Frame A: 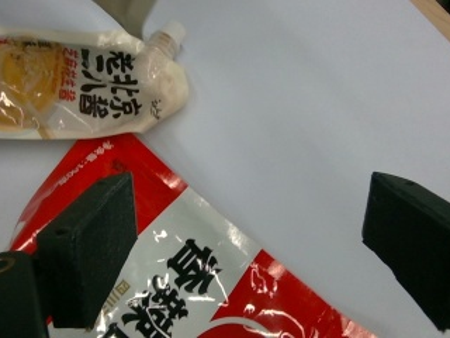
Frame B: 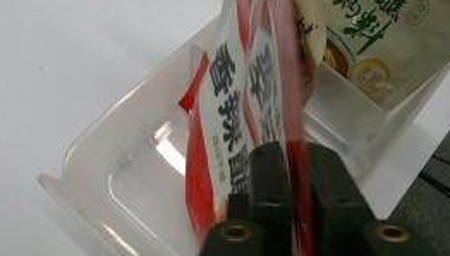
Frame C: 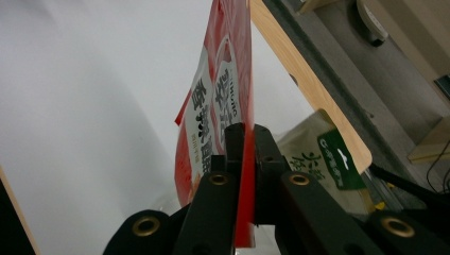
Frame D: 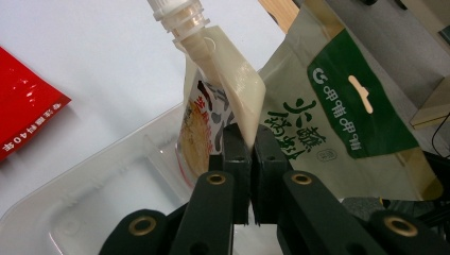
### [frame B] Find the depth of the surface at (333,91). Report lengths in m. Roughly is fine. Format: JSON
{"value_m": 0.28}

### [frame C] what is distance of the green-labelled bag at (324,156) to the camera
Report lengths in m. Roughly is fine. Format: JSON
{"value_m": 0.30}

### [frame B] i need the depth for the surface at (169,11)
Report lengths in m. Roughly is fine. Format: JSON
{"value_m": 0.34}

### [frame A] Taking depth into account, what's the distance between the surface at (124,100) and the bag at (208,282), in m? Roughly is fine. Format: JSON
{"value_m": 0.12}

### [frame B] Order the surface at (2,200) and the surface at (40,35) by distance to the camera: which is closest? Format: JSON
{"value": "surface at (2,200)"}

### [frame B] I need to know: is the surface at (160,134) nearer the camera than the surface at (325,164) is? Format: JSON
{"value": false}

